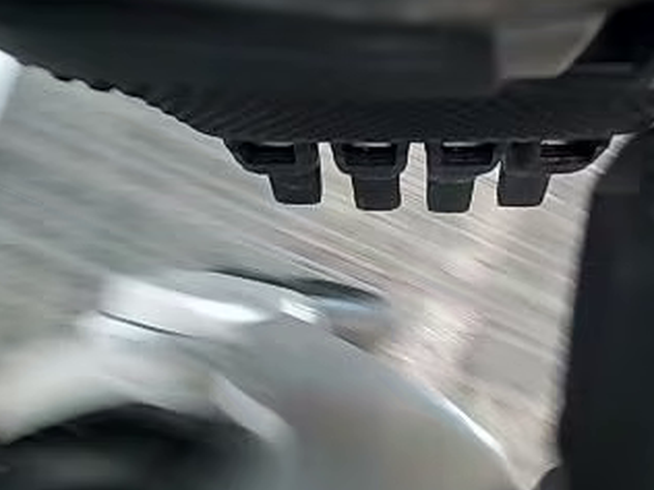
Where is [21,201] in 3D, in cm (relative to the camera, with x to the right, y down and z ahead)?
(-27.8, -3.8, 62.0)

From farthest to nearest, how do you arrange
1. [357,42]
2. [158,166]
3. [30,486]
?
1. [158,166]
2. [30,486]
3. [357,42]

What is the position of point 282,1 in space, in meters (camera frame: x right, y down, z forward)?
(-0.003, -0.018, 0.050)

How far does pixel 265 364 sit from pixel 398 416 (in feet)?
0.204

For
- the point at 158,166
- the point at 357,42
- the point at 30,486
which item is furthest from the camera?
the point at 158,166

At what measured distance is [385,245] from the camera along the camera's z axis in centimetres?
62.9

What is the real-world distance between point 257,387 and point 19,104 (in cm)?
57.0

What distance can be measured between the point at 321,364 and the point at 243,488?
0.072 m

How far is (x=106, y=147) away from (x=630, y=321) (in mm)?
608

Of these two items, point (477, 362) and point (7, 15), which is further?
point (477, 362)

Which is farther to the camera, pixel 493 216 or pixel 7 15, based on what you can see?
pixel 493 216

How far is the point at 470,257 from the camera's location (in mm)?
630

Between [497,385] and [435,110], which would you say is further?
[497,385]

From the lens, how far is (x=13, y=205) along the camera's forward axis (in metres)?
0.620

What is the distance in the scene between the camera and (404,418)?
0.100 metres

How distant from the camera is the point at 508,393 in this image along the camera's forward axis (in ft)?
2.111

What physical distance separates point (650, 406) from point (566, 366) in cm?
1.5

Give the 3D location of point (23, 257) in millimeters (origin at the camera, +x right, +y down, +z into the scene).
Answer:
(-281, 14, 624)

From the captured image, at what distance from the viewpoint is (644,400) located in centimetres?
6.0

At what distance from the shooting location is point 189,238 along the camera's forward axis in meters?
0.621

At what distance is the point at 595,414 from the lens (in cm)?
6.8

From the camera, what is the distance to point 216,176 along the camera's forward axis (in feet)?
2.023
